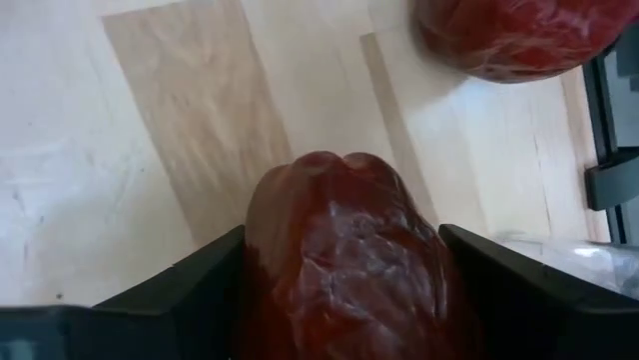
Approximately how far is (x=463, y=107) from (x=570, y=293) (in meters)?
0.119

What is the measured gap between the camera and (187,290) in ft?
0.207

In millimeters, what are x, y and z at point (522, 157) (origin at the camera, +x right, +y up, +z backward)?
(113, 15, -181)

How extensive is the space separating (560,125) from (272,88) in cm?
17.5

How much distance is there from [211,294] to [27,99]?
8.9 centimetres

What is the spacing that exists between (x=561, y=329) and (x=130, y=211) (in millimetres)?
125

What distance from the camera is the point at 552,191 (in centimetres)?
19.2

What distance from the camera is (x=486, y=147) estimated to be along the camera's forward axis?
170 millimetres

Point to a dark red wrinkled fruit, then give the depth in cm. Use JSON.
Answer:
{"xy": [343, 270], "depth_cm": 7.2}

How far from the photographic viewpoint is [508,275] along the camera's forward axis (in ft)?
0.239

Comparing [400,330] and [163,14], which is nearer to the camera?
[400,330]

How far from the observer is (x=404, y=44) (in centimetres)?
14.7

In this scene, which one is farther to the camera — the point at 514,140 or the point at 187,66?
the point at 514,140

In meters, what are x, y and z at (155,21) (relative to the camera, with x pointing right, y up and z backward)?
(-0.057, 0.056, -0.111)

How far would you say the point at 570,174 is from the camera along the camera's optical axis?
0.646ft

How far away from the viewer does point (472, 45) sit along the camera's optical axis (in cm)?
11.8

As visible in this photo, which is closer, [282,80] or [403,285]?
[403,285]

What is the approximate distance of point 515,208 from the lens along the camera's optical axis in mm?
181
